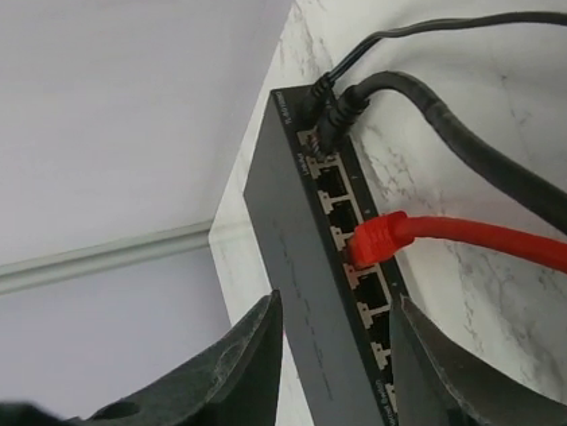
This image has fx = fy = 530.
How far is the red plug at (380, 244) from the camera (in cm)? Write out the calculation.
True size ≈ 1.4 cm
Endpoints: (371, 218), (386, 259)
Size in the image = √((386 − 371)² + (259 − 218)²) = 44 px
Distance from the camera = focal length × true size / size in the image = 530 × 1.4 / 44 = 16.9 cm
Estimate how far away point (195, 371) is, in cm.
9.2
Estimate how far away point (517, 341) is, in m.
0.14
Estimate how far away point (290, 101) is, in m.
0.20
